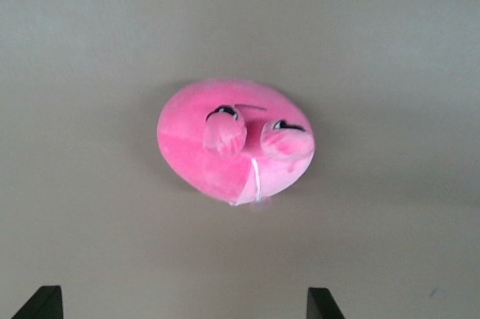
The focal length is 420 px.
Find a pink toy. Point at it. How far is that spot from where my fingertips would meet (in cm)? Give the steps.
Where the fingertips would meet: pixel (184, 312), depth ≈ 16.4 cm
Pink toy: pixel (234, 138), depth ≈ 39.2 cm
Ahead = object depth - fingertip depth = 39.2 - 16.4 = 22.8 cm
Right of the fingertips ≈ 3.3 cm
Down from the fingertips ≈ -7.9 cm
Straight-line distance = sqrt(ahead^2 + right^2 + down^2) = sqrt(22.8^2 + 3.3^2 + (-7.9)^2) = 24.4 cm
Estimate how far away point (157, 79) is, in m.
0.558
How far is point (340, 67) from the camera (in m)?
0.560
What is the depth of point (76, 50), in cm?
54.7
